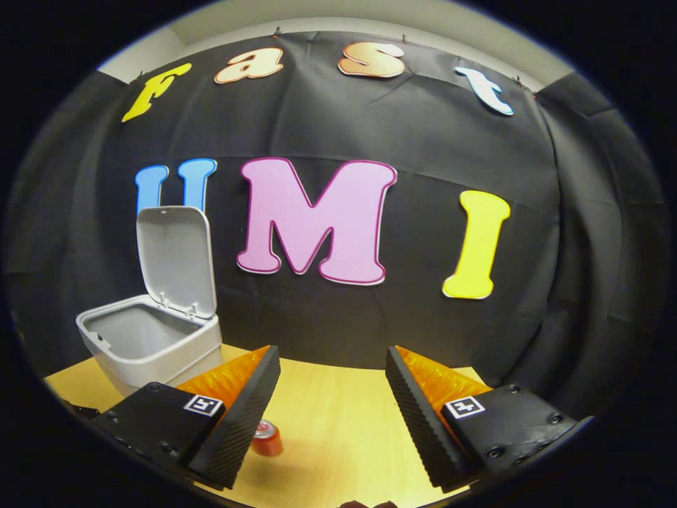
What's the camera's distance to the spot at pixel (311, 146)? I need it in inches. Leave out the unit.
17.2
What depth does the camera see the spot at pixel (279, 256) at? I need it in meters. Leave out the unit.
0.471
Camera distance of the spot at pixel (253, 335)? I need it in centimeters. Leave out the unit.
55.0
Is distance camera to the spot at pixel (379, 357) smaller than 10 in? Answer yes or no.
no
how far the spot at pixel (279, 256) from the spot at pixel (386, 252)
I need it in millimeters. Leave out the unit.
227
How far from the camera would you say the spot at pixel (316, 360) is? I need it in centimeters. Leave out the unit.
56.0
